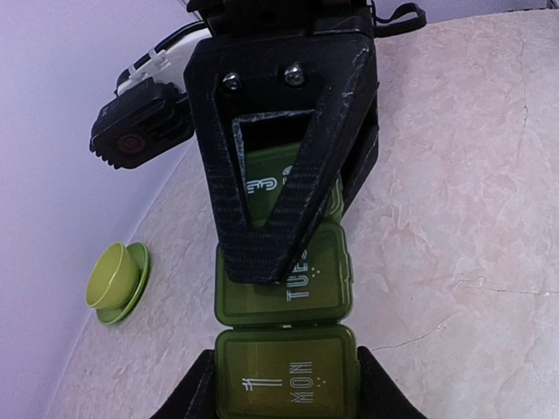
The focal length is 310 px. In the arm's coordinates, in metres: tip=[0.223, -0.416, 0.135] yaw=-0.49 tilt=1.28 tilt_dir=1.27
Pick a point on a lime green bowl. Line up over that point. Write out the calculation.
Lime green bowl: pixel (113, 279)
Where the gripper would land: (284, 362)
Gap right in the picture ≈ -0.317 m
Gap up in the picture ≈ 0.165 m
Picture right, in the arm's axes = (cos(yaw), sin(yaw)) = (cos(-0.49), sin(-0.49)) = (0.882, -0.471)
Picture up, in the arm's axes = (-sin(yaw), cos(yaw)) = (0.471, 0.882)
Move = gap right × picture right + gap up × picture up = -0.317 × (0.882, -0.471) + 0.165 × (0.471, 0.882) = (-0.202, 0.295) m
Goal = tip + move = (0.223, -0.416) + (-0.202, 0.295) = (0.021, -0.121) m
Distance to move = √((-0.202)² + 0.295²) = 0.358 m
Lined up before moving (within 0.02 m)? 0.358 ≥ 0.02, so no
